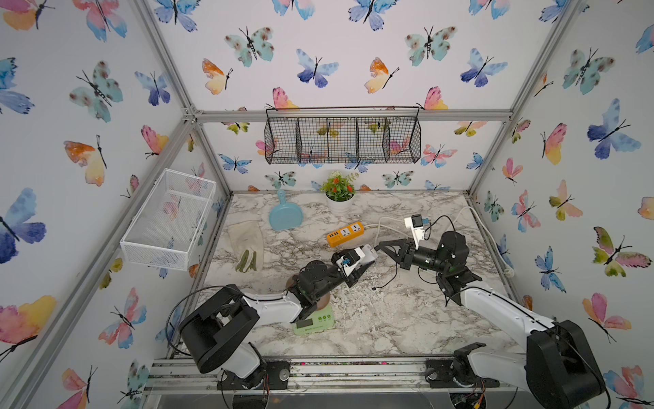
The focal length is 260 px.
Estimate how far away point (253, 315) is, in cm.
46.6
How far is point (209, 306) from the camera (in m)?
0.477
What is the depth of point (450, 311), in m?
0.878
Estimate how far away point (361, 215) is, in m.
1.148
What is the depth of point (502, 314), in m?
0.506
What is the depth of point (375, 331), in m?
0.835
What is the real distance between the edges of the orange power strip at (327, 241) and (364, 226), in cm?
16.8
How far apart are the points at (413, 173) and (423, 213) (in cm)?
19.5
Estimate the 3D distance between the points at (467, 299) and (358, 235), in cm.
53.0
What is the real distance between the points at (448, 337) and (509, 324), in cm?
38.0
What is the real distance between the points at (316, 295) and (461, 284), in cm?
36.3
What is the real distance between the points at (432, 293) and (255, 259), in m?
0.668
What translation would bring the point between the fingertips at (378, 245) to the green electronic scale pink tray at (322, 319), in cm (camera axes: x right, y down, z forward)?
-17.1, 25.2, 8.8
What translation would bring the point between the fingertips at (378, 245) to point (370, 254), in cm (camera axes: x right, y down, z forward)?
-2.6, 2.5, 0.0
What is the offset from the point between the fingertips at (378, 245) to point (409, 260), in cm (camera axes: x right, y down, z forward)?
7.1, 3.3, -7.0
